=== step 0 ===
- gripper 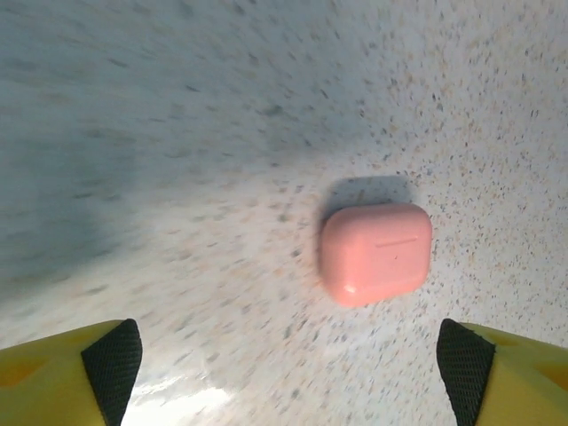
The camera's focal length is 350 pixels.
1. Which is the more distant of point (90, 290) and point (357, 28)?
point (357, 28)
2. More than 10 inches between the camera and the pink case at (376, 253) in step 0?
no
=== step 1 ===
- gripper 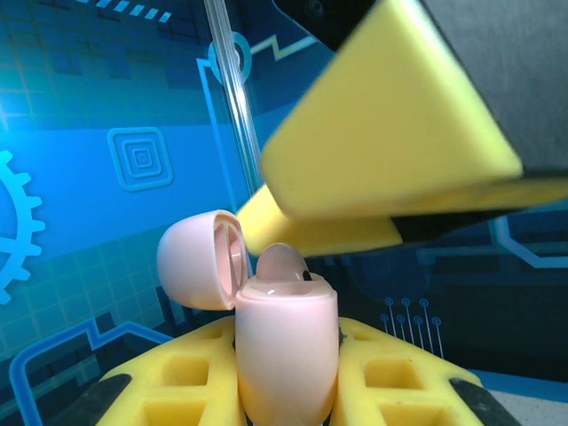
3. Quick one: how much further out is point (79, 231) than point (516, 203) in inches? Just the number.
18.6
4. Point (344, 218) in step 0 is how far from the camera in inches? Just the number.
5.8
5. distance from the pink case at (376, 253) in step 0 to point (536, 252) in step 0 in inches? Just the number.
7.3
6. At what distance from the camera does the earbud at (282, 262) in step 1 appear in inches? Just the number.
3.1
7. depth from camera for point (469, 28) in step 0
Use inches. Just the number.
7.5
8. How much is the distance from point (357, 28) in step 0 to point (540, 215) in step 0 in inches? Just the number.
8.0
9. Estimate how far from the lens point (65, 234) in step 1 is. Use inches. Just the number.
20.8
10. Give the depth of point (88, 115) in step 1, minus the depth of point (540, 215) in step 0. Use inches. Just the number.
12.8
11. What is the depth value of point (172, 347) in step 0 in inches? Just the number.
5.2
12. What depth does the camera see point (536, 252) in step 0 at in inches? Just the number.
10.1
